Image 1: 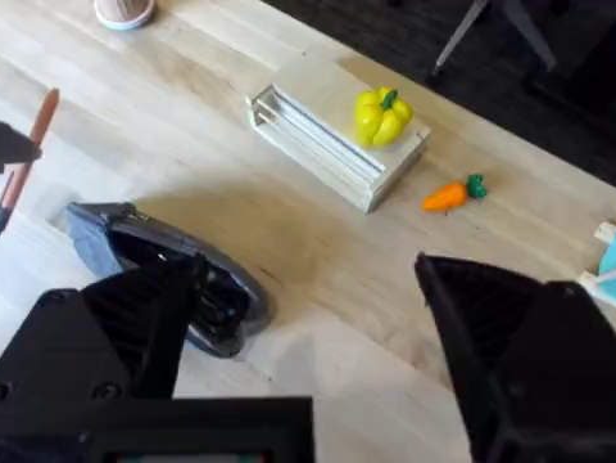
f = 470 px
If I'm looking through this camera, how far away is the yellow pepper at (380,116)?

About 47.5 cm.

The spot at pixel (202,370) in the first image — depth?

Estimated at 50.0 cm.

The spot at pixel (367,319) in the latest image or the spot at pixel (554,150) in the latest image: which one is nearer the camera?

That's the spot at pixel (367,319) in the latest image.

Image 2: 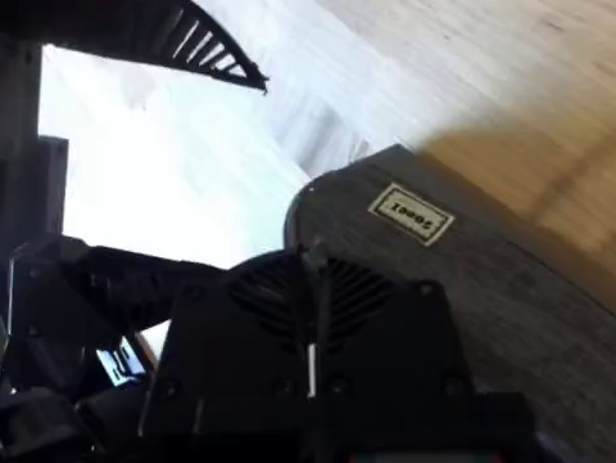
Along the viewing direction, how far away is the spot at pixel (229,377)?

Approximately 11.7 cm.

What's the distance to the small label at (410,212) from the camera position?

Its depth is about 22.6 cm.

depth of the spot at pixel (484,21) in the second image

I'd say 23.5 cm.

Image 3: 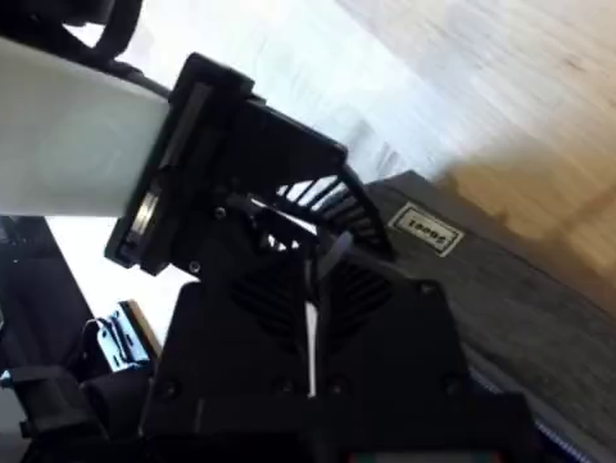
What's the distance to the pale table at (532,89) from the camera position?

The camera is 26.6 cm from the pale table at (532,89).

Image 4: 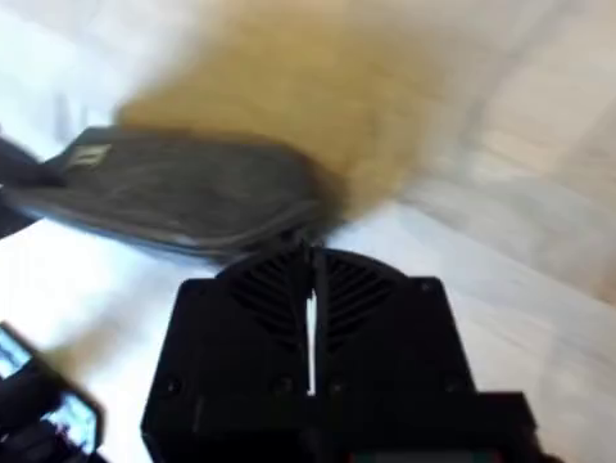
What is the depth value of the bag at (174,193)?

Somewhere near 27.5 cm.

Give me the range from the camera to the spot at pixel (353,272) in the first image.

The depth is 53.4 cm.

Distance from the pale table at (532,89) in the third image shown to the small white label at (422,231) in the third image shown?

roughly 11.0 cm

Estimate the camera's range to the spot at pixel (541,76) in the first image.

Maybe 161.6 cm.

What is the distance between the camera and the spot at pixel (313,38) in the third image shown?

Estimated at 35.9 cm.

